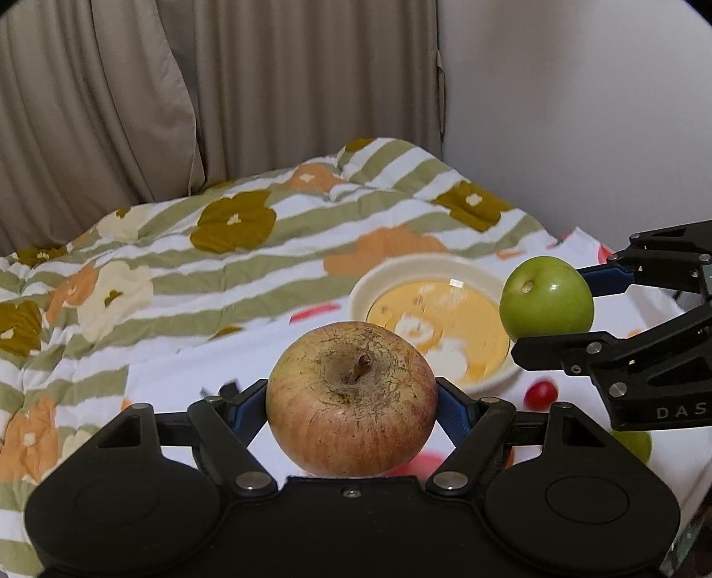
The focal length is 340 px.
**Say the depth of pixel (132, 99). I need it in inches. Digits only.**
30.8

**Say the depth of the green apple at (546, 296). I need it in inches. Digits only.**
5.6

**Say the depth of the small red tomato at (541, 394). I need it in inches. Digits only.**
10.5

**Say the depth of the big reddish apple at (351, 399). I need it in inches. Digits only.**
4.5

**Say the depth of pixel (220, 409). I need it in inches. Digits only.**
4.1

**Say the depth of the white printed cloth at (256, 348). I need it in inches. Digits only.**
14.0

